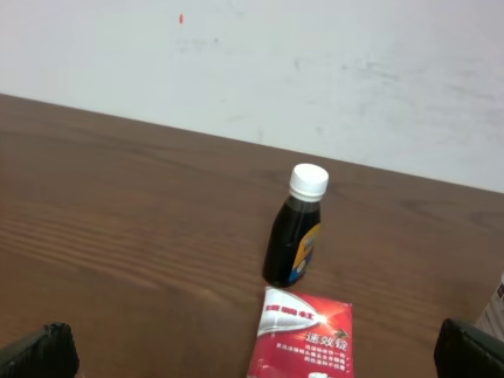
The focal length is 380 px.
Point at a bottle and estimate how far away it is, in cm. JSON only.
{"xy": [295, 229], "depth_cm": 32.2}
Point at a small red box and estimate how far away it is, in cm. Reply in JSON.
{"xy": [299, 375], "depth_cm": 23.7}
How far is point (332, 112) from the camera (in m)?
0.563
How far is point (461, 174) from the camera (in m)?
0.581
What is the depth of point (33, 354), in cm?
7.8
